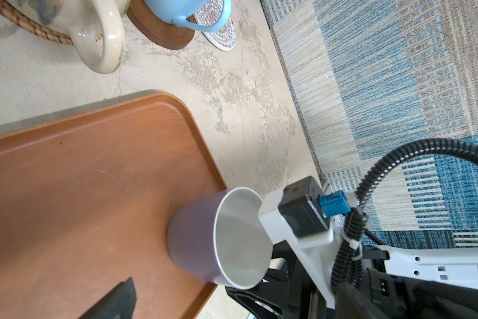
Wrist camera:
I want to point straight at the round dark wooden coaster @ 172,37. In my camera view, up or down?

up

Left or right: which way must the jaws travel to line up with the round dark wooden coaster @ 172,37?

left

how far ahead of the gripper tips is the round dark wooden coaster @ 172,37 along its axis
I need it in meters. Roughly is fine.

roughly 0.27m

